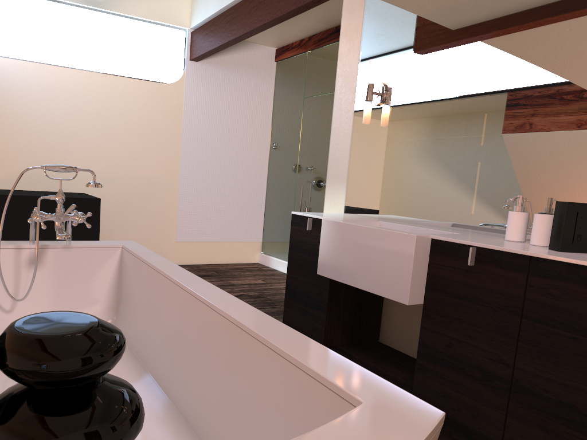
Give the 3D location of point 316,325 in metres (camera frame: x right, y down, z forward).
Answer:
(0.12, 0.43, 2.58)

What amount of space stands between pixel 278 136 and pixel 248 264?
1536 millimetres

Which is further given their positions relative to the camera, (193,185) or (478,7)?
(193,185)

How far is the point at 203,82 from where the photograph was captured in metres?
5.51

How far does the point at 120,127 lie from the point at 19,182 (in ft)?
3.54

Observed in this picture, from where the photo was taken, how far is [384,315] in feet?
8.85

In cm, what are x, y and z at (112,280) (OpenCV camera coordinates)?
(-86, 19, 240)

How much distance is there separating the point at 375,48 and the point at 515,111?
1.02 m

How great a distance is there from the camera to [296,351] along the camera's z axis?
109cm

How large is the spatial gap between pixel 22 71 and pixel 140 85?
106 cm

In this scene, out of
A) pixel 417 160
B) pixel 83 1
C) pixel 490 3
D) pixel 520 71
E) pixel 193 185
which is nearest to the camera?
pixel 520 71

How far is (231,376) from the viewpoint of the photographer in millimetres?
1313

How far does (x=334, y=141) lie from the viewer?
3096mm

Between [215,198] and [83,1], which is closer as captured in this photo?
[83,1]

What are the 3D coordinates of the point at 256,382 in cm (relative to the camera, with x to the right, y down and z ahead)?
(-9, 34, 119)

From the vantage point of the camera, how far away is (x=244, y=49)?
5.70m

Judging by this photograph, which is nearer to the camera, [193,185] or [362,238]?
[362,238]

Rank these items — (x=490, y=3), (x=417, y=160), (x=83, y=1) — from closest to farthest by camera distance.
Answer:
1. (x=490, y=3)
2. (x=417, y=160)
3. (x=83, y=1)

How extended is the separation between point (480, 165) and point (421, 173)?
1.12 ft

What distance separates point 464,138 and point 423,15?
707 mm

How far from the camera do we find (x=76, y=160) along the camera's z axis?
495 centimetres

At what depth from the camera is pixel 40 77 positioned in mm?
4713

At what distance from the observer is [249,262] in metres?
6.10
